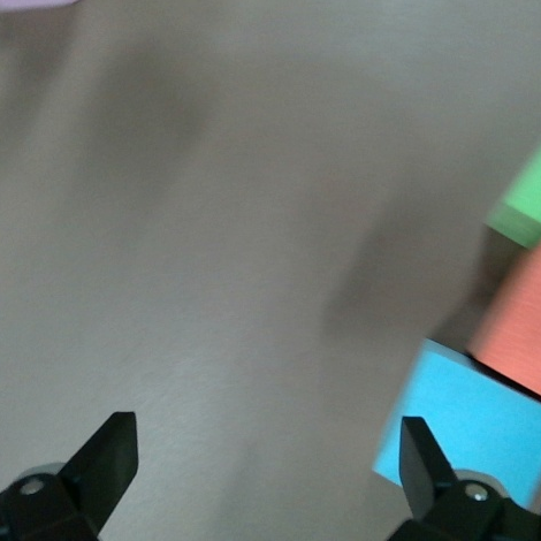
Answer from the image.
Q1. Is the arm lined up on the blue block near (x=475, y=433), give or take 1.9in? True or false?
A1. false

